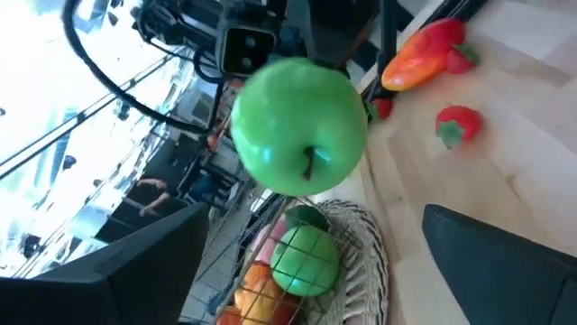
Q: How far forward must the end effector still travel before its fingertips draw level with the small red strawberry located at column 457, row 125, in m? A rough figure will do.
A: 0.19
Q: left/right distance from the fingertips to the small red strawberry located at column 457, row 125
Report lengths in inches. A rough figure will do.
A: right 6
